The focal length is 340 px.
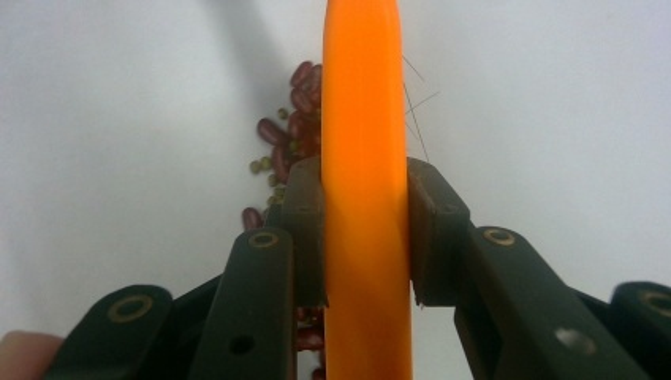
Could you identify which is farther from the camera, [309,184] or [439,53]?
[439,53]

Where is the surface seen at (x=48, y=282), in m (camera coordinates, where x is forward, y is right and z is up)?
(0.126, -0.106, -0.034)

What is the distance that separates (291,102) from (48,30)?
103mm

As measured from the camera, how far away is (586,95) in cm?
19.4

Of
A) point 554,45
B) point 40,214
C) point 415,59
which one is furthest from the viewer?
point 554,45

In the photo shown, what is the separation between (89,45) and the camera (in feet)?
0.467

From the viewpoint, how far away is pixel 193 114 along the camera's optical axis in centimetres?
14.7

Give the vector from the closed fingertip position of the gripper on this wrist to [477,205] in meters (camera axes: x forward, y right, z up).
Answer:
(0.055, 0.061, 0.001)

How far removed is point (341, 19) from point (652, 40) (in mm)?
245

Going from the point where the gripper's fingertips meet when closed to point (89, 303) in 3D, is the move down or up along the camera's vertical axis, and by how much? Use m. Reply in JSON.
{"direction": "down", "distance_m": 0.034}

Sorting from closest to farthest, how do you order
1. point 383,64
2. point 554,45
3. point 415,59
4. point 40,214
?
point 383,64 → point 40,214 → point 415,59 → point 554,45

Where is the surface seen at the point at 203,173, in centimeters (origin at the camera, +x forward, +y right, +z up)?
(14.4, -5.5, 0.7)

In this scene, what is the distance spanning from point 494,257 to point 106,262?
0.446 feet

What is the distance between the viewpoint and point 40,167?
0.131 metres

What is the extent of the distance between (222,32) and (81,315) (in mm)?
129

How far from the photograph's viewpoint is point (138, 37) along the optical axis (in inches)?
5.80

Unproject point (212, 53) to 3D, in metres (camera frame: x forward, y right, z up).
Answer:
(0.153, -0.054, 0.062)

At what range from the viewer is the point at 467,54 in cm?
18.1

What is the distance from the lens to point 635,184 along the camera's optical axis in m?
0.191

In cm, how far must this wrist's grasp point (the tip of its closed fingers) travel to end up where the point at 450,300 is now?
4.3

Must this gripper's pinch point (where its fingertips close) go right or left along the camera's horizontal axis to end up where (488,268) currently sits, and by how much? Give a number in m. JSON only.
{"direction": "right", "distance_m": 0.019}

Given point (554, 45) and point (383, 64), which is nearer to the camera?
point (383, 64)

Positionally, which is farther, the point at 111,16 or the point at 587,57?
the point at 587,57

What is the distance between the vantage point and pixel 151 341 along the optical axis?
0.166 ft

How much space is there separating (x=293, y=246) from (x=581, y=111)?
200mm

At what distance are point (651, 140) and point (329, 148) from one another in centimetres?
22.5

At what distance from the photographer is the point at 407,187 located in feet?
0.256
